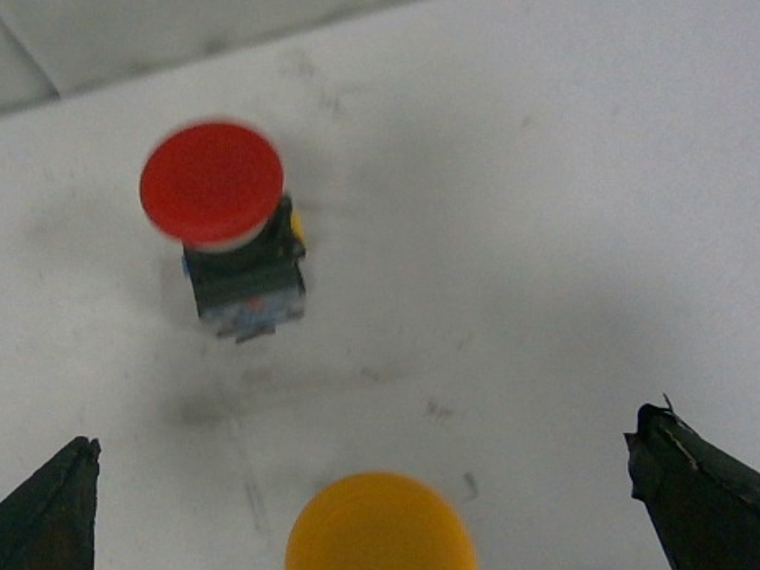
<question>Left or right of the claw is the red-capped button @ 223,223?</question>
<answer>Left, as far as I can tell.</answer>
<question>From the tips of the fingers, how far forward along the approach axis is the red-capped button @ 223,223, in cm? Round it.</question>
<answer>8 cm ahead.</answer>
